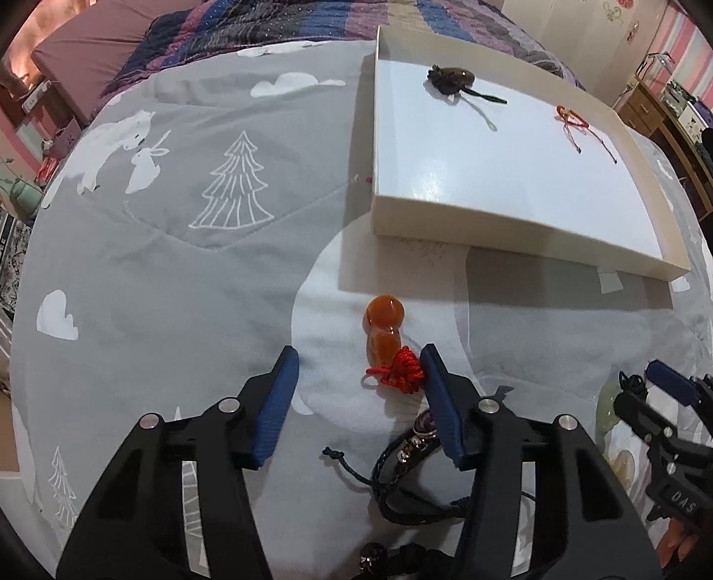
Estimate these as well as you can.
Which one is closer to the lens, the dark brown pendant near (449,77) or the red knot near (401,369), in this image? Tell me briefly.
The red knot sits closer.
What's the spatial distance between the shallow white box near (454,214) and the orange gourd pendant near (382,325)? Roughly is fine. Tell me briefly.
My estimate is 2 in.
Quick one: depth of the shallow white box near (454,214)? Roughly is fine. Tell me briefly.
Looks like 5 in.
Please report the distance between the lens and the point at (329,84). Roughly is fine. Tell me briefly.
7 in, roughly.
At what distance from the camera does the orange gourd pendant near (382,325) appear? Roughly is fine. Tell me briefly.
About 5 in.
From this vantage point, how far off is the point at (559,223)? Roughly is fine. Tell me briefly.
It's about 6 in away.
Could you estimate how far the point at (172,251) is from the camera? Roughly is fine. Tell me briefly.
5 in, roughly.
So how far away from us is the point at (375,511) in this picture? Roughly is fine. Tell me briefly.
Roughly 4 in.
